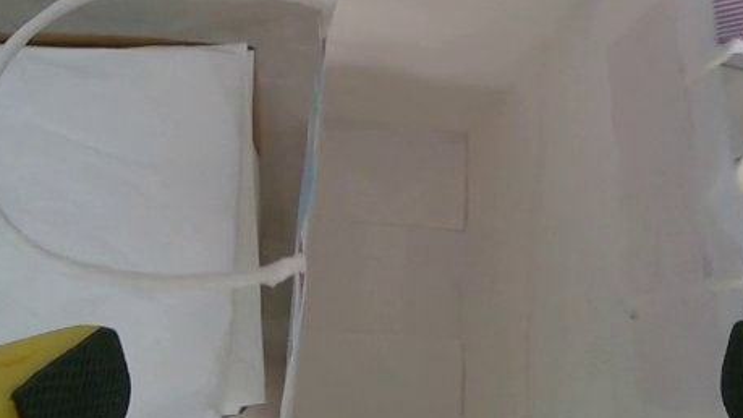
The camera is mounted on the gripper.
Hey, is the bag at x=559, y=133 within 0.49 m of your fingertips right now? Yes.
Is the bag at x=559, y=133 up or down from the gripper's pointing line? Down.
